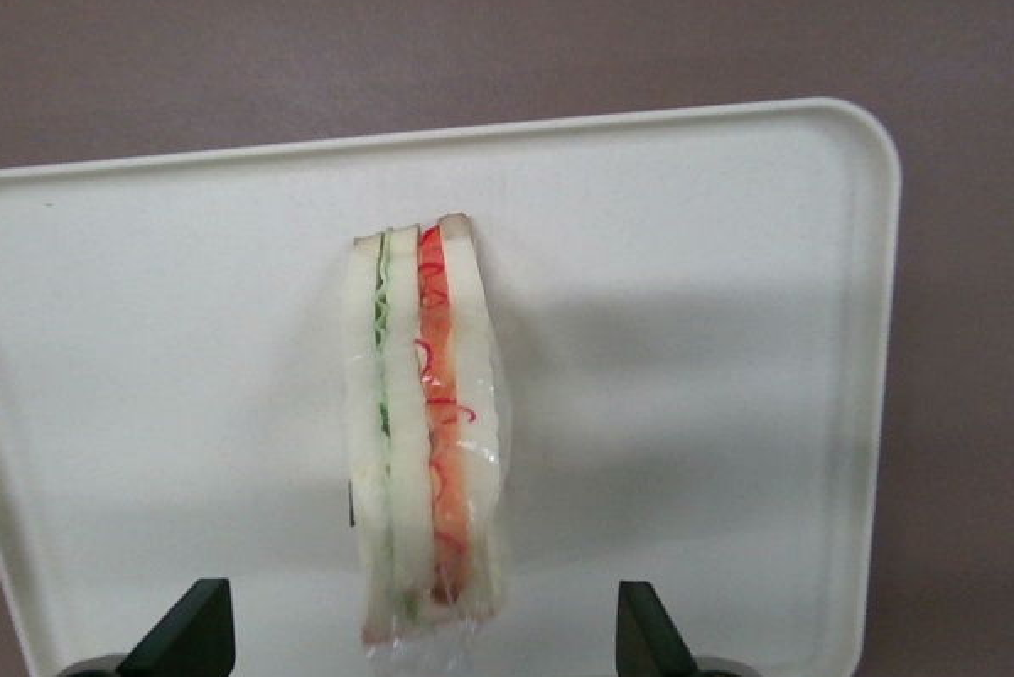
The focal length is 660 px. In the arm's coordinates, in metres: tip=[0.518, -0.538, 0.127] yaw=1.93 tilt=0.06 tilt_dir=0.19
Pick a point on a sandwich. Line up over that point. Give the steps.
Sandwich: at (424, 431)
Spot straight below the gripper: (436, 545)
Error right in the picture ≈ -0.004 m
Error up in the picture ≈ 0.026 m
Picture right, in the arm's axes = (cos(yaw), sin(yaw)) = (cos(1.93), sin(1.93)) = (-0.352, 0.936)
Picture up, in the arm's axes = (-sin(yaw), cos(yaw)) = (-0.936, -0.352)
Move = error right · picture right + error up · picture up = -0.004 · (-0.352, 0.936) + 0.026 · (-0.936, -0.352) = (-0.023, -0.013) m
Goal = tip + move = (0.518, -0.538) + (-0.023, -0.013) = (0.495, -0.551) m
Length of the move = √((-0.023)² + (-0.013)²) = 0.026 m
Lined up before moving (within 0.02 m)? 0.026 ≥ 0.02, so no
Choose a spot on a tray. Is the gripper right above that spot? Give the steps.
Tray: at (726, 304)
Spot straight below the gripper: (436, 545)
Error right in the picture ≈ 0.113 m
Error up in the picture ≈ 0.057 m
Picture right, in the arm's axes = (cos(yaw), sin(yaw)) = (cos(1.93), sin(1.93)) = (-0.352, 0.936)
Picture up, in the arm's axes = (-sin(yaw), cos(yaw)) = (-0.936, -0.352)
Move = error right · picture right + error up · picture up = 0.113 · (-0.352, 0.936) + 0.057 · (-0.936, -0.352) = (-0.093, 0.086) m
Goal = tip + move = (0.518, -0.538) + (-0.093, 0.086) = (0.425, -0.452) m
Length of the move = √((-0.093)² + 0.086²) = 0.127 m
Lined up (within 0.02 m)? 0.127 ≥ 0.02, so no
